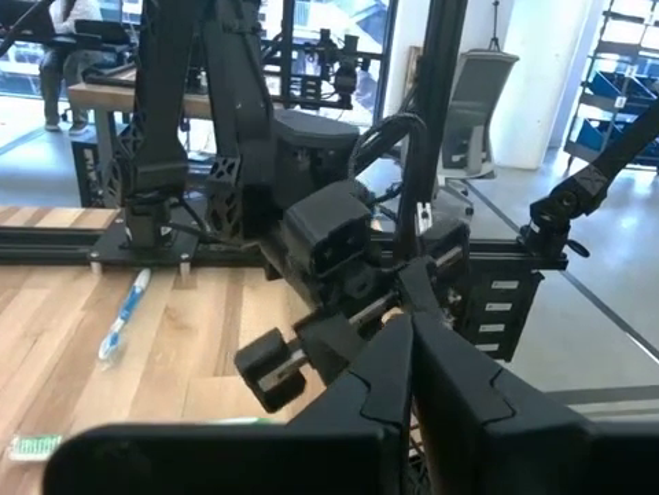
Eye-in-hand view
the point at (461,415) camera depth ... 64 millimetres
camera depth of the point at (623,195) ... 3998 millimetres
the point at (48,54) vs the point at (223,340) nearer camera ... the point at (223,340)
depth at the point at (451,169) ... 2313 millimetres
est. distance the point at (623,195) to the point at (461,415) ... 4863 millimetres
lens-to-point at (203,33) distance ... 365 millimetres
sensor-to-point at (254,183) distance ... 367 millimetres
